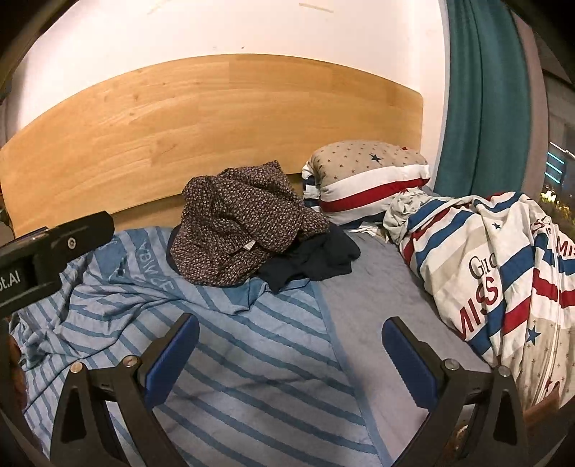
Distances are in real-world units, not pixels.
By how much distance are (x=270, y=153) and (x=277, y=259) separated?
11.79 inches

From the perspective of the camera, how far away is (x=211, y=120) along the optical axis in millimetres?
447

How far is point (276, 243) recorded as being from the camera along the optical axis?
1.313ft

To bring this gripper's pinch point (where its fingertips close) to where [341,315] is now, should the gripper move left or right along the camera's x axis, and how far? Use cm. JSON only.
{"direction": "right", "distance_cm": 8.9}

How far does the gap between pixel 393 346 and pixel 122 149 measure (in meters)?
0.601

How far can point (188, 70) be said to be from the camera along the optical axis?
36.0cm

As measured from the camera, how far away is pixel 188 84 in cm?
37.9

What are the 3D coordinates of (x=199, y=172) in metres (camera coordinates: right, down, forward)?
(-0.219, -0.178, 0.500)

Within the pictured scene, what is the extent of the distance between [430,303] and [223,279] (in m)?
0.398

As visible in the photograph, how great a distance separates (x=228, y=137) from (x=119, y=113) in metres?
0.293

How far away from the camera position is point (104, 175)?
39.0 cm

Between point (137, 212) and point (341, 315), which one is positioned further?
point (137, 212)

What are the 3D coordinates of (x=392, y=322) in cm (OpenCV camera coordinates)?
(5.2, 3.9, 9.6)

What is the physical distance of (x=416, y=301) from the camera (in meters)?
0.361

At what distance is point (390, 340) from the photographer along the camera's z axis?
0.097m

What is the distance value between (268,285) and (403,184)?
41.7cm

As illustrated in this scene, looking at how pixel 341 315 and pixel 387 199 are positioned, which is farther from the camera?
pixel 387 199

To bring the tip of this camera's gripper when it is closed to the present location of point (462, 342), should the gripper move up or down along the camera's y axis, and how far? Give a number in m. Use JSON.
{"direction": "down", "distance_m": 0.137}

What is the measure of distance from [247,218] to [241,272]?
9.7 centimetres

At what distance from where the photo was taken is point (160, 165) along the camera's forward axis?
0.448 meters

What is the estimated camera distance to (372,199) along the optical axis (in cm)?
49.3

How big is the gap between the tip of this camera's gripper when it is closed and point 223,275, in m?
0.282

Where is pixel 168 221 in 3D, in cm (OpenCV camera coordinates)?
(-31.7, -6.1, 53.0)

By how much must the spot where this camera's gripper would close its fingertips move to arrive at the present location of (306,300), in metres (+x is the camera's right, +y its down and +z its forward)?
(0.031, 0.061, 0.243)
